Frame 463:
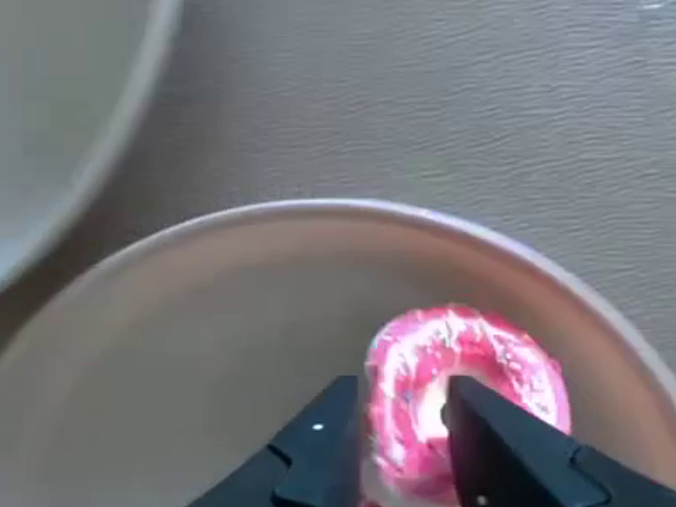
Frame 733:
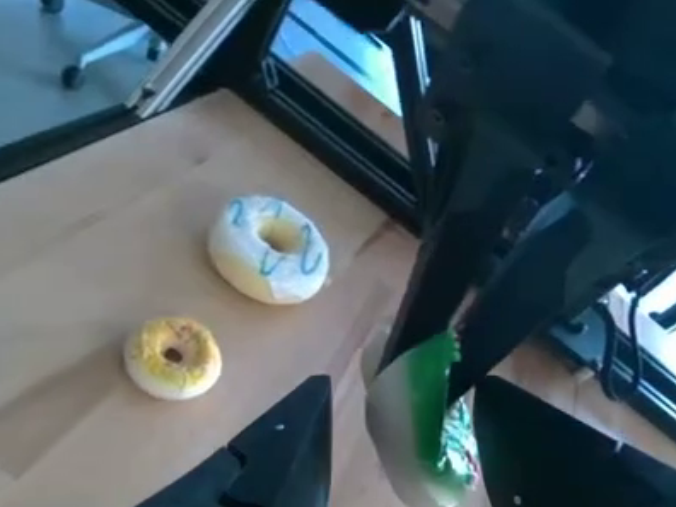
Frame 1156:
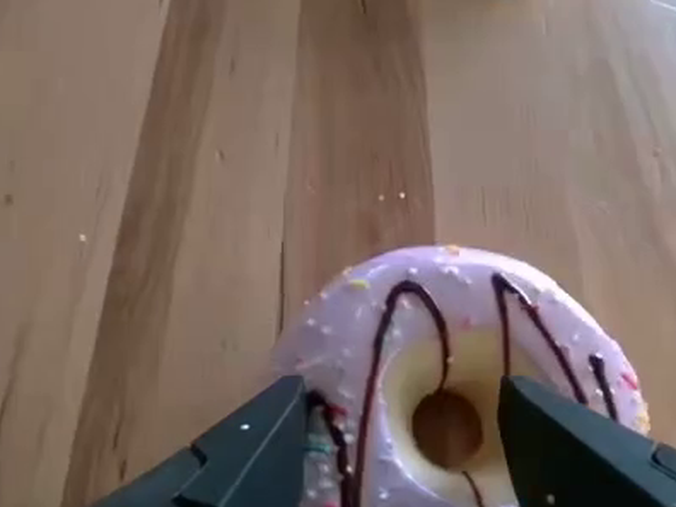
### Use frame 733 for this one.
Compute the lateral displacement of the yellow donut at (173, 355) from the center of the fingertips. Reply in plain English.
Approximately 108 millimetres left.

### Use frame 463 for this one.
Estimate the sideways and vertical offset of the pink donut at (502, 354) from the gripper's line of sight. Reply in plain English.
About 16 millimetres right and 10 millimetres up.

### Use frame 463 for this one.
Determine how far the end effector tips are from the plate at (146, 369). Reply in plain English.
The gap is 64 millimetres.

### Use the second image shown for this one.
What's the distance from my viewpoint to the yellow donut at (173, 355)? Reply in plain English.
Maybe 285 millimetres.

